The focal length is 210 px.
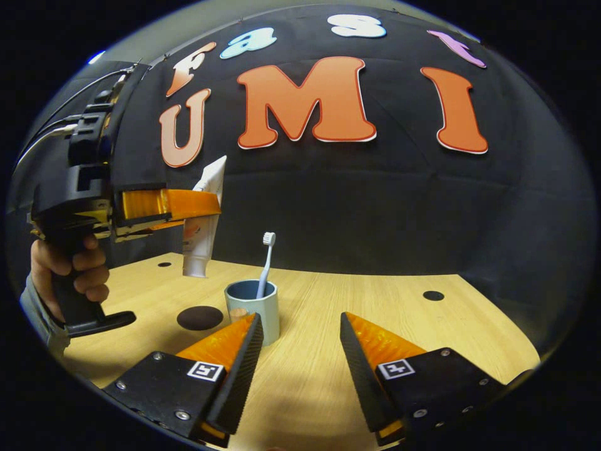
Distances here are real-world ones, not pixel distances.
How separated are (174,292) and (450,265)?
75.9 centimetres

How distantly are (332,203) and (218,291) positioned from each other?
1.264 feet

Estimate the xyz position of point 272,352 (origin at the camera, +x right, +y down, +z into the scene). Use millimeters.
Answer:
(-42, 211, 238)

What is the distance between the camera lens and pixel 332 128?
43.5 cm

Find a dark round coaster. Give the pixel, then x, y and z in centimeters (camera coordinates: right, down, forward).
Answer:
[199, 317], at (-19.8, 20.2, 31.8)

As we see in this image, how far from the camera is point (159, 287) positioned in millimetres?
422

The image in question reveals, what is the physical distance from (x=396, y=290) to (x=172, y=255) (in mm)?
835

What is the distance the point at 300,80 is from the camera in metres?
0.408

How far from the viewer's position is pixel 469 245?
0.409 m

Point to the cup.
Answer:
(255, 307)

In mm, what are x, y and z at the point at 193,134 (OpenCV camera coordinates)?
(-374, -364, 564)

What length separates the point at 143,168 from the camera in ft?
2.213

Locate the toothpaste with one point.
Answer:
(200, 242)

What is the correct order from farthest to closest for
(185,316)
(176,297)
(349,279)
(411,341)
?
(349,279) > (176,297) > (185,316) > (411,341)

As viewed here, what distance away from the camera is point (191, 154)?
590mm

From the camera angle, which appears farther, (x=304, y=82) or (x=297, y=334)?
(x=304, y=82)

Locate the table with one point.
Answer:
(459, 332)

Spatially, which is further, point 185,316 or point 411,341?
point 185,316

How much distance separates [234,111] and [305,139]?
0.261 m

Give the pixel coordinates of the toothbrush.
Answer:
(266, 263)

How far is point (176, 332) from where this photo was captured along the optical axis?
254 millimetres

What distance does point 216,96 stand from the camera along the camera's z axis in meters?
0.493
